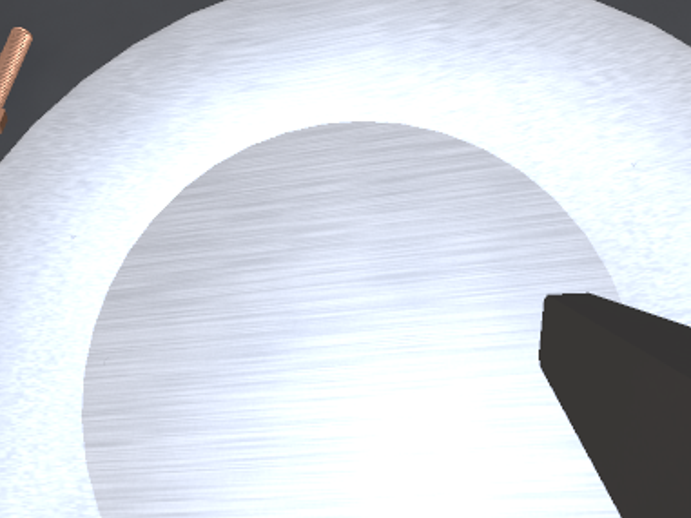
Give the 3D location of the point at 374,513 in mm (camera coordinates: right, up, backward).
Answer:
(6, -57, -144)

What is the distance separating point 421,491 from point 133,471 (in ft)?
0.24

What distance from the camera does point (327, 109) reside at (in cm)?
18.6

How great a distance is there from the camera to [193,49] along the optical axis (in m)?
0.19

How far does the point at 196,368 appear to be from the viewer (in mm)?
163

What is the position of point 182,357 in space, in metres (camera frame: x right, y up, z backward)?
(-0.045, -0.027, -0.164)

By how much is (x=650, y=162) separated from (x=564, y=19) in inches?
1.94

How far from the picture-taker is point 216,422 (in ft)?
0.51

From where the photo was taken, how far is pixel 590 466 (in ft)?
0.46

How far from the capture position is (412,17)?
7.26 inches

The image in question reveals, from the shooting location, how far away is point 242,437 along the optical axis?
0.506 feet

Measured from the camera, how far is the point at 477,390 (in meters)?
0.15

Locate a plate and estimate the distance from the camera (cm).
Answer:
(341,321), 16.1 cm
